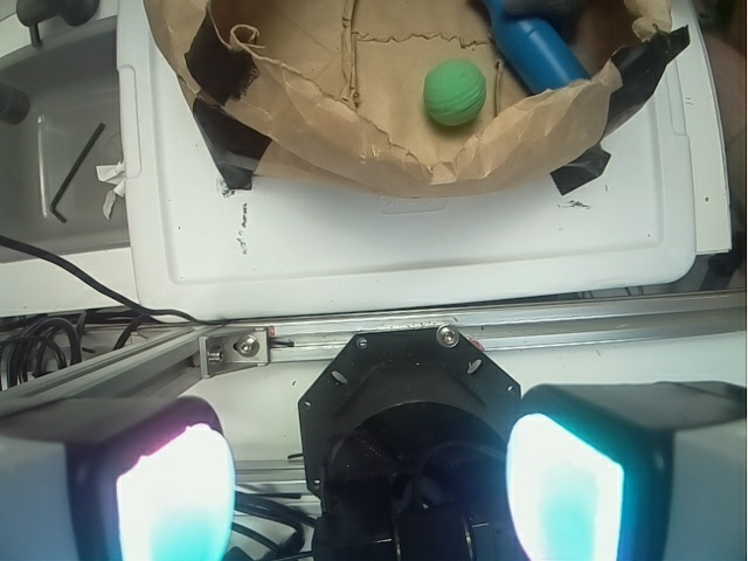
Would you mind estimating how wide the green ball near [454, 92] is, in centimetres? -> That'd be about 4.0 centimetres.
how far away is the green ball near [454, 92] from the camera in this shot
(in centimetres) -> 24.4 centimetres.
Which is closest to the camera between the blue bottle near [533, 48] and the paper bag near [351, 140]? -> That would be the paper bag.
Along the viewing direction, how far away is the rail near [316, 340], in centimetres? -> Estimated at 29.0 centimetres.
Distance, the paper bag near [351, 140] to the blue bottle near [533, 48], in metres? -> 0.170 metres
